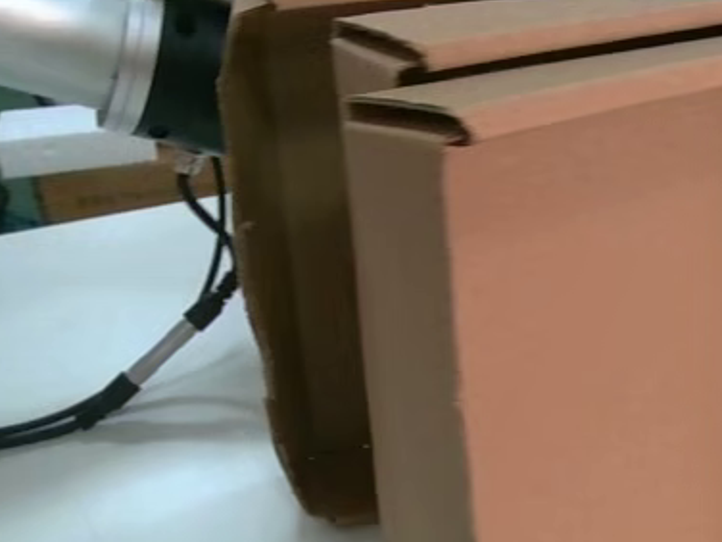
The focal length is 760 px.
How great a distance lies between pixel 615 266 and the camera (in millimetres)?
221

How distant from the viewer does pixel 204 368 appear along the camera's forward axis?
487 mm

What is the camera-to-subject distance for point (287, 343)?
333 mm

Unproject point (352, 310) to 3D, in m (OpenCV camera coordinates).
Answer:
(-0.004, 0.019, 0.348)

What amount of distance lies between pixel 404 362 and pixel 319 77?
0.499 ft

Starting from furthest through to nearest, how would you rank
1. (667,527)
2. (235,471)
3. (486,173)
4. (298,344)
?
(235,471), (298,344), (667,527), (486,173)

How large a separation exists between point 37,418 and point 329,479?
18.1cm

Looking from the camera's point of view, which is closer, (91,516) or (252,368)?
(91,516)

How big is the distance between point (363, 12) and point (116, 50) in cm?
13.0

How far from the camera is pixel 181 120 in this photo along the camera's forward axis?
358 millimetres

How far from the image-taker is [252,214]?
30.0 centimetres

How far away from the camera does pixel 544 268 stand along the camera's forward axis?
0.688ft

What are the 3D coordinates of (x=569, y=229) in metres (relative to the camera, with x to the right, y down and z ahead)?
(0.059, -0.012, 0.211)

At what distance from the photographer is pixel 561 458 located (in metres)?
0.228

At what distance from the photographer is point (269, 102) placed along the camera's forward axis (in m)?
0.295

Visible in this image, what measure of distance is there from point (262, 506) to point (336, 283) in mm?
126

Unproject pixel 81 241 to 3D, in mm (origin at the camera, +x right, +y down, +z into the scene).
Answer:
(-231, -23, 655)

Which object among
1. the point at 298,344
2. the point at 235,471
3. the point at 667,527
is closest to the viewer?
the point at 667,527

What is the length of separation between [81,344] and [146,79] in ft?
0.776

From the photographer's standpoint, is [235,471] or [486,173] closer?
[486,173]

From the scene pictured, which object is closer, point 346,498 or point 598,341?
point 598,341

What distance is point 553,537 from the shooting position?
0.234 m

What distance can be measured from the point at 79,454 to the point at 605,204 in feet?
1.075
